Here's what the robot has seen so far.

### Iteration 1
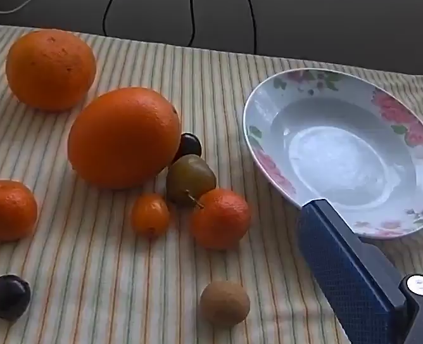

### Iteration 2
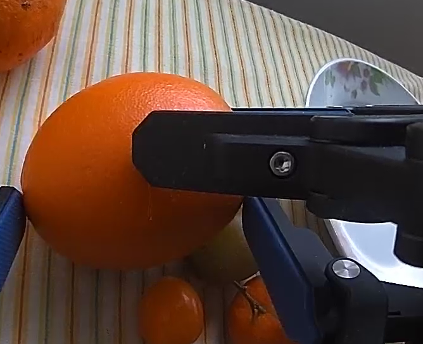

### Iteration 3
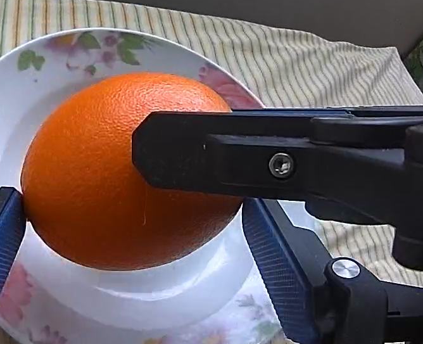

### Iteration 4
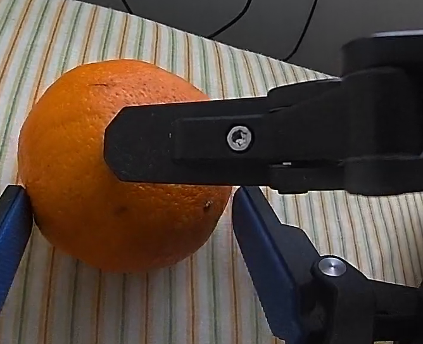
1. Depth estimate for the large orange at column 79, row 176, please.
Roughly 10.2 cm from the viewpoint.
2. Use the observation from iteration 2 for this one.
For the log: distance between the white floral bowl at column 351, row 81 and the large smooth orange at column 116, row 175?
Around 19.6 cm.
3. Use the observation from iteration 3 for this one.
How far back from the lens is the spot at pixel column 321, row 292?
It's roughly 8.2 cm from the lens.
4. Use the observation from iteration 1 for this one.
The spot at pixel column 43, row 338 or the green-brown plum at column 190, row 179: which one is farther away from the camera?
The farther one is the green-brown plum at column 190, row 179.
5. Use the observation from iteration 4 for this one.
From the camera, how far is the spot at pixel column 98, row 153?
It's roughly 10.3 cm from the lens.
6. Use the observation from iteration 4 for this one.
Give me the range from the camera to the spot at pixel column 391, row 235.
Estimated at 21.4 cm.
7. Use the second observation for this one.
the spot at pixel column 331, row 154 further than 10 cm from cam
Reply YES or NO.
NO
